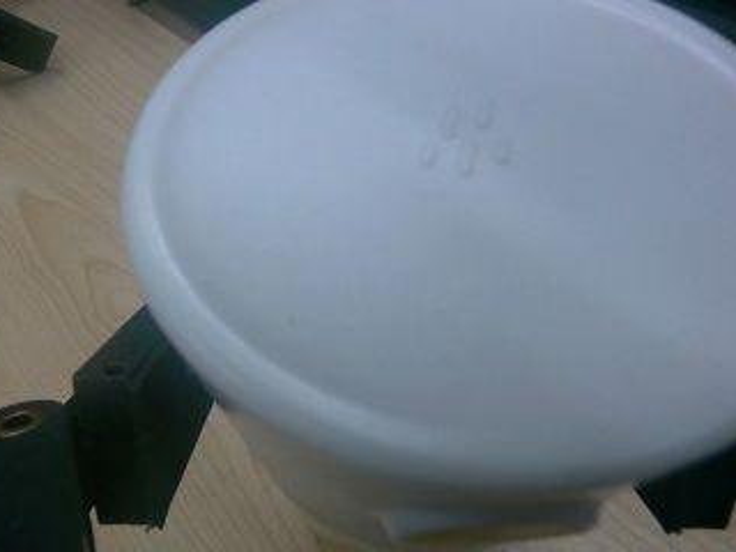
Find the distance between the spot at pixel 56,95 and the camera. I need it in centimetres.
Around 21.2 centimetres.
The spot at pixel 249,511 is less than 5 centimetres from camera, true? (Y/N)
N.
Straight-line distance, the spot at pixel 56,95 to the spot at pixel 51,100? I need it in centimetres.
Around 0.3 centimetres.
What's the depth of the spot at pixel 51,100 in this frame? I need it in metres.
Around 0.211 metres.
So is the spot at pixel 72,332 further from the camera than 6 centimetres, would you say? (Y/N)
Y.
